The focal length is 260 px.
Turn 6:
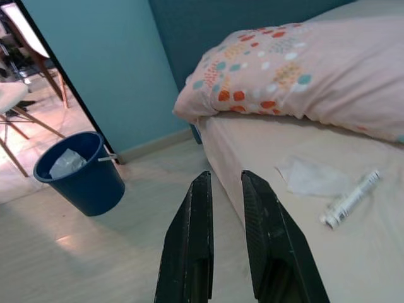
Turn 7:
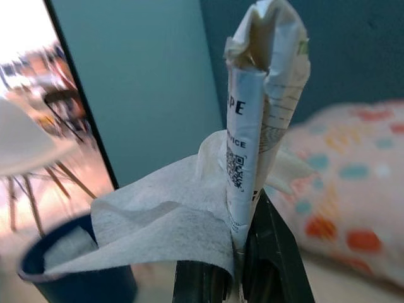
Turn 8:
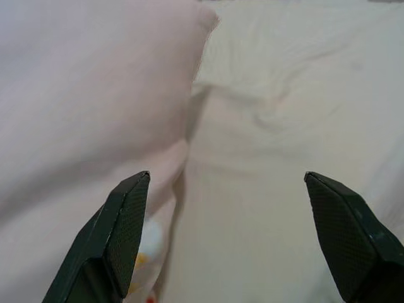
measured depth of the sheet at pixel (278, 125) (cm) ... 33.1
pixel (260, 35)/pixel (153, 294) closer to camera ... pixel (153, 294)
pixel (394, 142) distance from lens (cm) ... 28.4
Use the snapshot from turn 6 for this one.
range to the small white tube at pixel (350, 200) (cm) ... 44.8
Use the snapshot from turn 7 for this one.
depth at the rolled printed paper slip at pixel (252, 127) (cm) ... 5.8
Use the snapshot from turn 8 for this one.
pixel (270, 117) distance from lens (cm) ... 34.5
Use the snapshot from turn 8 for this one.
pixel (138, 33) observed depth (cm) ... 23.3
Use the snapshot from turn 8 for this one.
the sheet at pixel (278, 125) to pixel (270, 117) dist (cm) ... 1.9
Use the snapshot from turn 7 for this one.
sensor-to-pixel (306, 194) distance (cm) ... 27.2
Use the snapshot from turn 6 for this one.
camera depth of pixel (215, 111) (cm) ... 72.7
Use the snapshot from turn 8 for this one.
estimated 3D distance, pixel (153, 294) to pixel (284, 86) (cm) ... 32.6
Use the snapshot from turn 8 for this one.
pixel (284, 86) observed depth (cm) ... 39.3
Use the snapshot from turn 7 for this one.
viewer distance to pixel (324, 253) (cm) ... 30.2
